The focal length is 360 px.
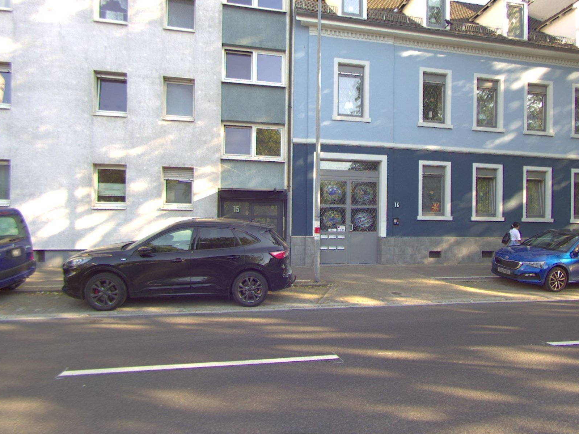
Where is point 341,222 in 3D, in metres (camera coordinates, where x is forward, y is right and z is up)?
(12.66, 1.85, -0.20)

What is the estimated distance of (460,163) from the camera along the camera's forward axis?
13267mm

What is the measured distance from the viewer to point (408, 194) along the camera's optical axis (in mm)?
12904

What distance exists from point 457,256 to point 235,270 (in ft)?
30.9

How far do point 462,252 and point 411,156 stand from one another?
4.01m

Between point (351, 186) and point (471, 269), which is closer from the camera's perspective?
point (471, 269)

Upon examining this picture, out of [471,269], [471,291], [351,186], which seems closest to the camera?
[471,291]

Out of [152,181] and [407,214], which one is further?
[407,214]

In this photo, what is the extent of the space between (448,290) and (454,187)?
5992 millimetres

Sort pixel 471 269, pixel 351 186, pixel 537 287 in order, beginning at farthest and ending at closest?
pixel 351 186 > pixel 471 269 > pixel 537 287

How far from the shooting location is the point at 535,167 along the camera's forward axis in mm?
13836

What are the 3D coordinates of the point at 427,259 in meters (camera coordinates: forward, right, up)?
(12.92, 5.08, -1.52)

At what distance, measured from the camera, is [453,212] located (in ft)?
43.3

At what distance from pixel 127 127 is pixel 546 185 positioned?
1563cm

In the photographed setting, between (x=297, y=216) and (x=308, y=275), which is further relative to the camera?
(x=297, y=216)

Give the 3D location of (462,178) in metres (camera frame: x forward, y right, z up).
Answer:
(13.26, 6.57, 1.42)

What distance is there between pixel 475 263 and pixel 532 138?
224 inches

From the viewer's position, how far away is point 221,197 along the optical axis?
1200cm

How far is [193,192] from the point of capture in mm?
11616

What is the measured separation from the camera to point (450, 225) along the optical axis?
13.2 metres

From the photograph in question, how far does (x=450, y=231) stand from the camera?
13179 millimetres

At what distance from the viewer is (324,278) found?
938 cm

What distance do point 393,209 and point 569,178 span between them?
7.86 meters
